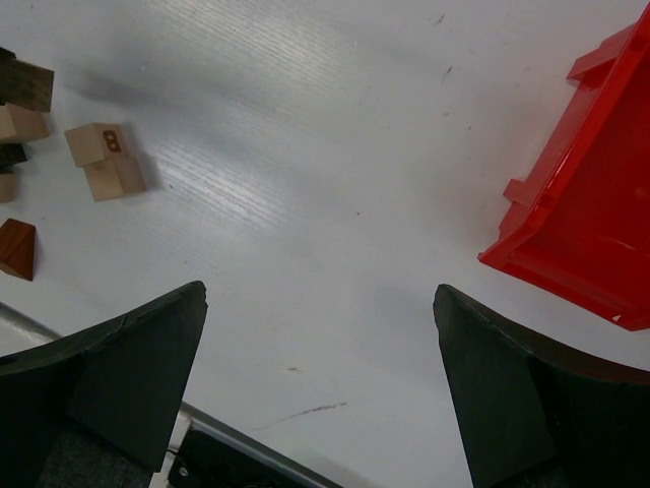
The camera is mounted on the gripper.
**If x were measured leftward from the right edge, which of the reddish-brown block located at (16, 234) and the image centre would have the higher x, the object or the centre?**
the object

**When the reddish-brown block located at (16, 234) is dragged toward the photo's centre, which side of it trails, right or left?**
left

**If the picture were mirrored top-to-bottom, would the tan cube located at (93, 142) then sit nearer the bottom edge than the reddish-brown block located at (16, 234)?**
yes

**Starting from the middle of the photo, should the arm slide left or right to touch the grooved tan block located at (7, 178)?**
left

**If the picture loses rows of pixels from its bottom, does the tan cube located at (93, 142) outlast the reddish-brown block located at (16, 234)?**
yes

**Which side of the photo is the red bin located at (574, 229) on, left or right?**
right

